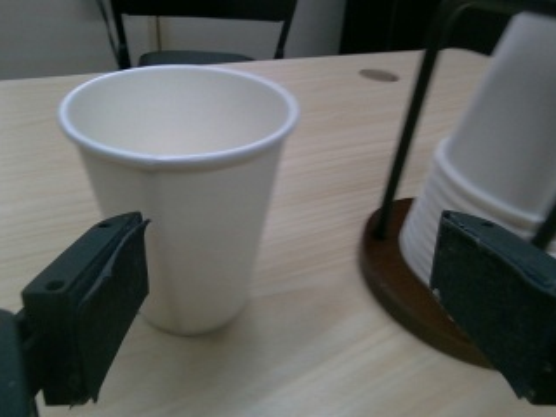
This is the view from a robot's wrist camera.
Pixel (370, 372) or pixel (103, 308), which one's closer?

pixel (103, 308)

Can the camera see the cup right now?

yes

